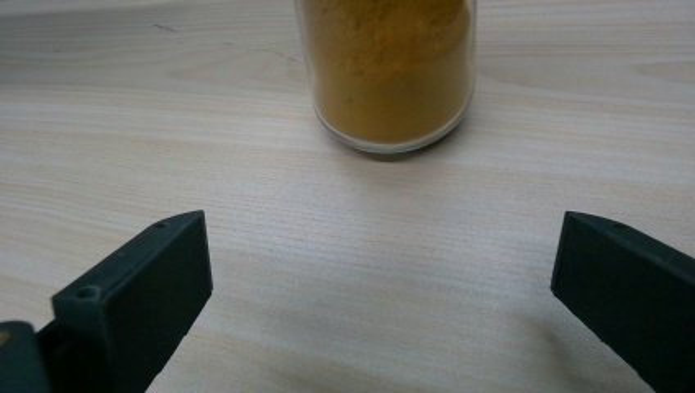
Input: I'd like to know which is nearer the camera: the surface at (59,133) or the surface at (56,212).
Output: The surface at (56,212).
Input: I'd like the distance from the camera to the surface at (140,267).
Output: ~0.066 meters.
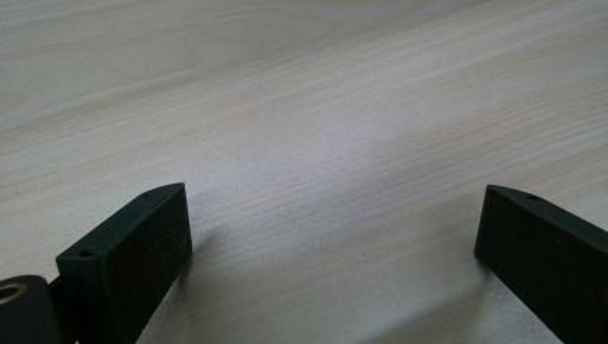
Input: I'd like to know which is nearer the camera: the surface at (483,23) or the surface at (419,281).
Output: The surface at (419,281).
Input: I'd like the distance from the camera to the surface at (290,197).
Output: ~0.145 meters.
